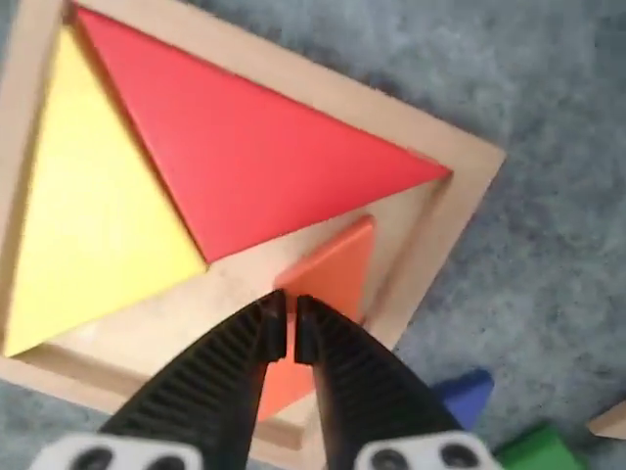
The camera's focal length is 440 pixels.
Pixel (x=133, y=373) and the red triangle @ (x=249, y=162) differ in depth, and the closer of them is the red triangle @ (x=249, y=162).
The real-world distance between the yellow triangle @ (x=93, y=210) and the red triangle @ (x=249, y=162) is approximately 0.045 m.
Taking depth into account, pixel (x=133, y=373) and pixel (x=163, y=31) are 0.105 m apart.
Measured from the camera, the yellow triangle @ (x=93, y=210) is 0.120 m away.
